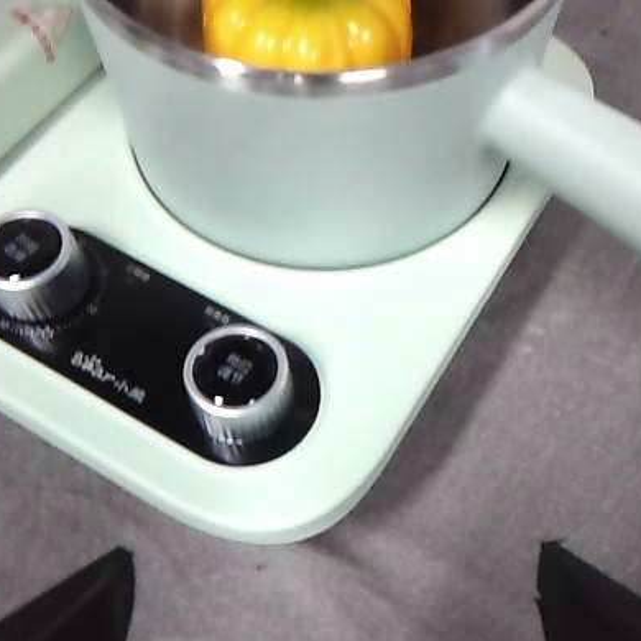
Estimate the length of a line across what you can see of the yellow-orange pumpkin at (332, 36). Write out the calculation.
Physical size ≈ 7.4 cm
Opposite edges: (204, 36), (410, 36)
Apparent size = 410 − 204 = 206 px
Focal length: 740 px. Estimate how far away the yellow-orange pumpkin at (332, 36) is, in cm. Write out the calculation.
Depth = focal length × physical size / apparent size = 740 × 7.4 / 206 = 26.6 cm
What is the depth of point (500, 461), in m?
0.298
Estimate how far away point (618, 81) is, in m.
0.392
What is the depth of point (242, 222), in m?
0.255
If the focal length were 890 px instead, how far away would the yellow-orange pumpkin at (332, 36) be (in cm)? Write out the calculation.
Depth = focal length × physical size / apparent size = 890 × 7.4 / 206 = 32.0 cm
